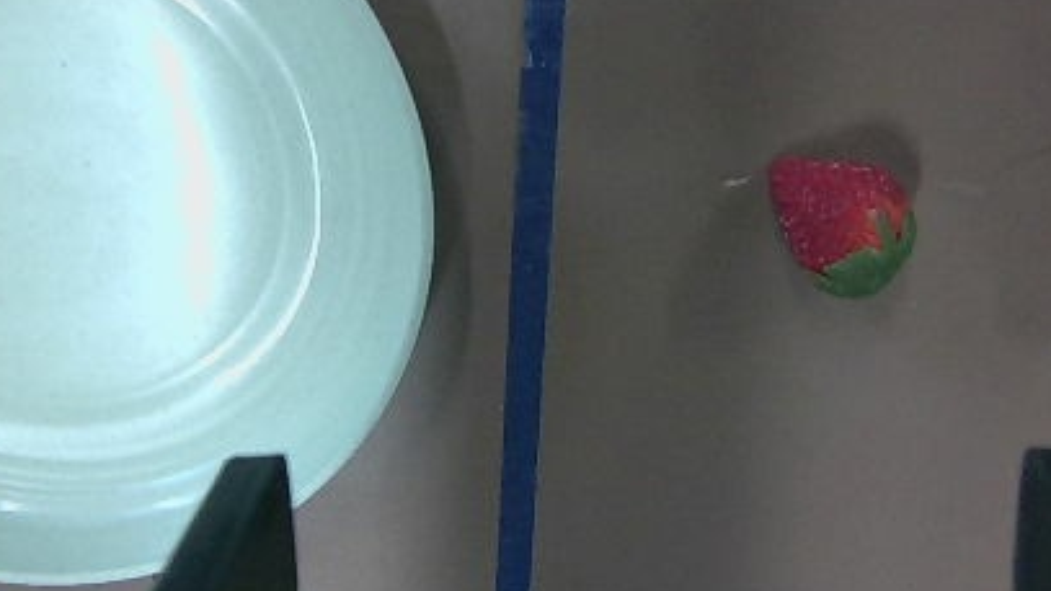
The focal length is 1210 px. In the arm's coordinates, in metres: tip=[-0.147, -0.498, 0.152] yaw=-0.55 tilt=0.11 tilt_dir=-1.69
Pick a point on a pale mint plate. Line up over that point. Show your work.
Pale mint plate: pixel (76, 215)
Spot straight below the gripper: (598, 164)
Gap right in the picture: about -0.128 m
Gap up in the picture: about -0.007 m
Picture right, in the arm's axes = (cos(yaw), sin(yaw)) = (cos(-0.55), sin(-0.55)) = (0.853, -0.523)
Picture up, in the arm's axes = (-sin(yaw), cos(yaw)) = (0.523, 0.853)
Move = gap right * picture right + gap up * picture up = -0.128 * (0.853, -0.523) + (-0.007) * (0.523, 0.853) = (-0.113, 0.061) m
Target = tip + move = (-0.147, -0.498) + (-0.113, 0.061) = (-0.260, -0.437) m
Length of the move = sqrt((-0.113)^2 + 0.061^2) = 0.128 m
Lined up before the move (within 0.02 m)? 0.128 >= 0.02, so no
